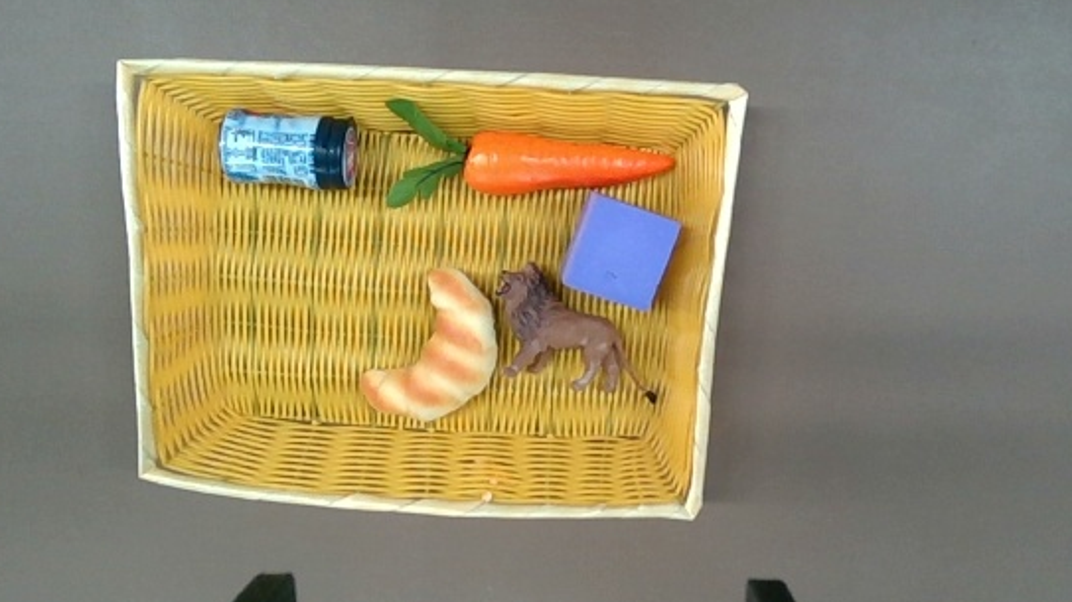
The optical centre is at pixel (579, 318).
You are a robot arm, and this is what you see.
Question: What is the 3D position of the carrot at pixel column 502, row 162 relative to the camera, given as x, y, z in m with axes x right, y down, z forward?
Answer: (-0.051, -0.104, 0.508)

